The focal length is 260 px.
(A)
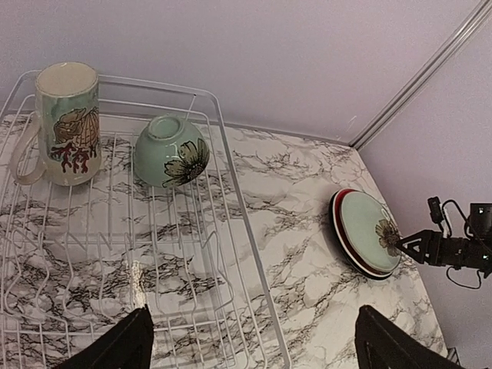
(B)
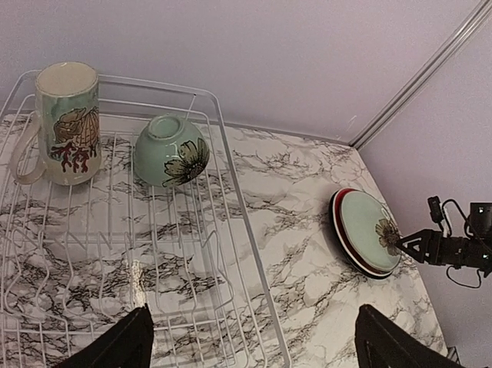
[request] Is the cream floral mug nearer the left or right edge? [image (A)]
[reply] left
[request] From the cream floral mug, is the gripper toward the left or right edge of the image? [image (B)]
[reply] right
